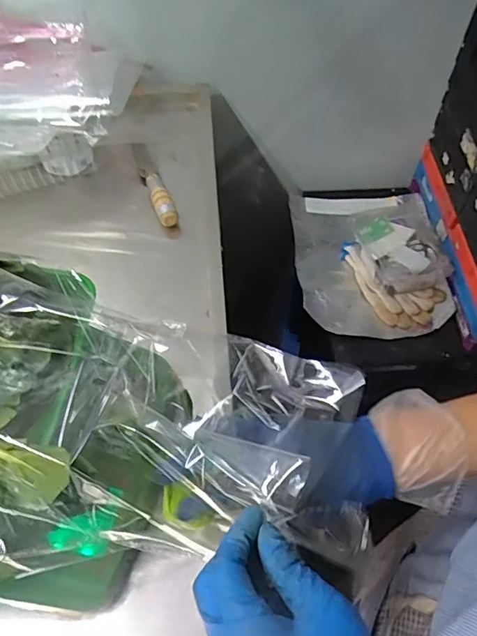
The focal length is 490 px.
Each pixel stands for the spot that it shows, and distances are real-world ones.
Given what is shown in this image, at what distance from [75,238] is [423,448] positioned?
2.020 feet

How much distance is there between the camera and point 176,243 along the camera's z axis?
65.4 cm

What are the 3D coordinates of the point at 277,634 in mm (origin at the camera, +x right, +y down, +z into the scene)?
(18, 144, 223)

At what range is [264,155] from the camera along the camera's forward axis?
92.6 cm

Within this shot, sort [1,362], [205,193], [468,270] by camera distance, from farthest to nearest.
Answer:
[468,270]
[205,193]
[1,362]

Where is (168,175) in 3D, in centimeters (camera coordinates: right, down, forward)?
(-9.9, -20.1, 69.4)

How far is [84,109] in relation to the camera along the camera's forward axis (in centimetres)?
58.8

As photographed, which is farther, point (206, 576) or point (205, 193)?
point (205, 193)

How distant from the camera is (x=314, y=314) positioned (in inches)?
32.46

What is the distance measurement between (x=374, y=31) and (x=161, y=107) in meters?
0.392

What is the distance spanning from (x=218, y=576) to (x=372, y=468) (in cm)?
14.3

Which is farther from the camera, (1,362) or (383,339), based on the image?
(383,339)

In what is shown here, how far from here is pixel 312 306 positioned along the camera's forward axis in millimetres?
828

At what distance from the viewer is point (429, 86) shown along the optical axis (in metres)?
0.872

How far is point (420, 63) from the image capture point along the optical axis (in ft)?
2.761

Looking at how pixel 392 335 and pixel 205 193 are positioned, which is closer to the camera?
pixel 205 193

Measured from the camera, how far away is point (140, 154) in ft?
2.323

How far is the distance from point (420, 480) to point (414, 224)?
0.646 metres

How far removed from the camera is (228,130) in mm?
895

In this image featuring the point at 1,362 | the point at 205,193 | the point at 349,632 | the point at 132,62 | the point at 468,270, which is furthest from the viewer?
the point at 468,270

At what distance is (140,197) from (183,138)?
0.107 metres

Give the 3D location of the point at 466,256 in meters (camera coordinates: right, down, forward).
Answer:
(0.378, -0.101, 0.814)

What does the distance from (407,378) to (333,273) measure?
22.6cm
